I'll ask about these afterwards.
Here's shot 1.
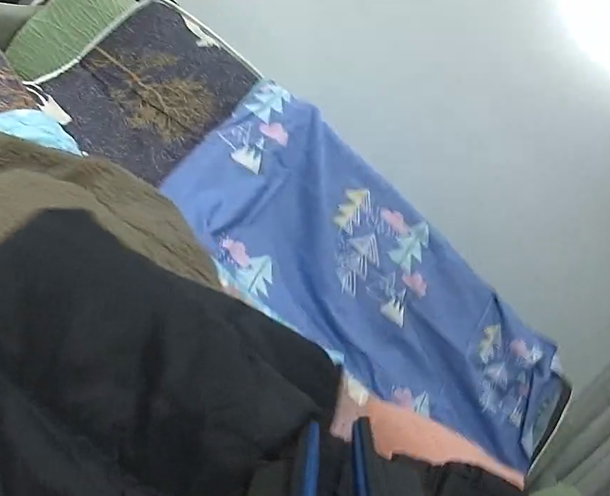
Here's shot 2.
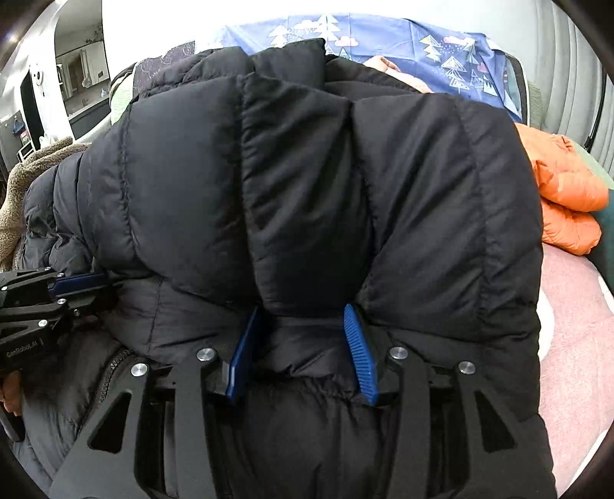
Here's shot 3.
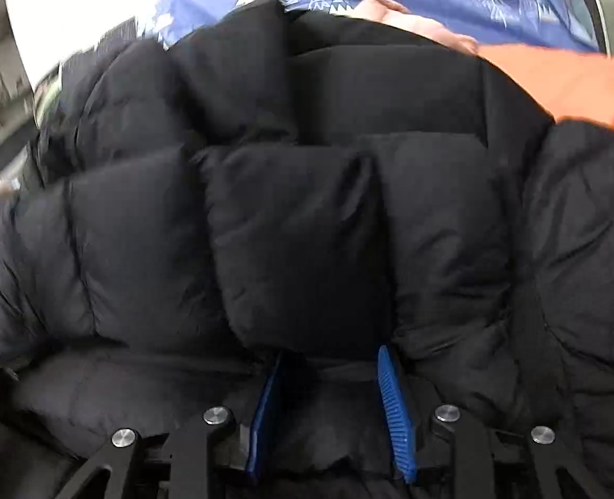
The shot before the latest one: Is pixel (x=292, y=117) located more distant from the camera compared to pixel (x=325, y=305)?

no

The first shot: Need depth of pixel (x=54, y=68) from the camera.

3.6ft

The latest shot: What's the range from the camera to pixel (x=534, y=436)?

0.2ft

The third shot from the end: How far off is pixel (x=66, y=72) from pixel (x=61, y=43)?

0.5ft

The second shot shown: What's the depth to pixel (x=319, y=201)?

0.3ft

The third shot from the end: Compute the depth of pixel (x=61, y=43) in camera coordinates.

3.6ft

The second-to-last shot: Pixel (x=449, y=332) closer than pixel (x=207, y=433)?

no

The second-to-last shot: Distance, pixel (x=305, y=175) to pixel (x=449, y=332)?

0.3ft

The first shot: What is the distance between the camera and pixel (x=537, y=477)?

4.7ft

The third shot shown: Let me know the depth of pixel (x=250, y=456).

0.2ft

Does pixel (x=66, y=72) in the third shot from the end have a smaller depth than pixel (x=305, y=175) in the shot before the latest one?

no

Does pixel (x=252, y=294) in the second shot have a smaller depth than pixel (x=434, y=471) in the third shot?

no

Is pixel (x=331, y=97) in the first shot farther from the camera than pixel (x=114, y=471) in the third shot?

yes

